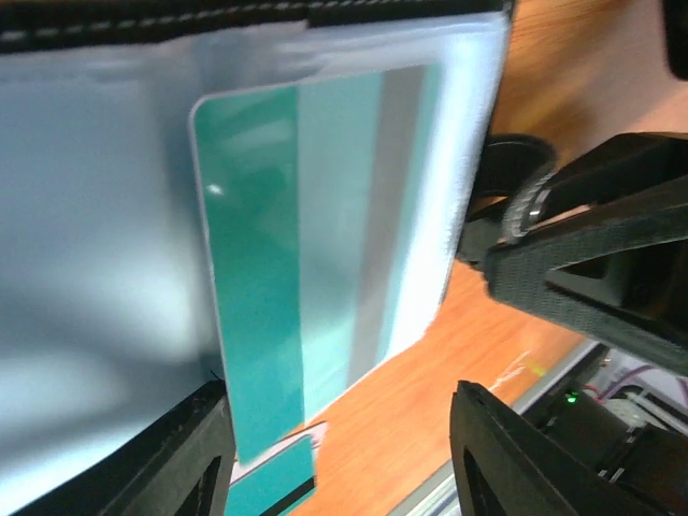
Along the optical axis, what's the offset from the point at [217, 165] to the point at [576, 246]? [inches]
1.7 inches behind.
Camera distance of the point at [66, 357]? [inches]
3.2 inches from the camera.
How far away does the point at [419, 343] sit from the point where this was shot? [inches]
6.9 inches from the camera.
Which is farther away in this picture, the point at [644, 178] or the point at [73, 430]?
The point at [644, 178].
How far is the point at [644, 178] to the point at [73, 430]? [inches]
My estimate is 7.2 inches.
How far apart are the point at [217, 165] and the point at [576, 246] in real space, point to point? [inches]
Roughly 3.7 inches.
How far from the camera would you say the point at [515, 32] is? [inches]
4.3 inches.
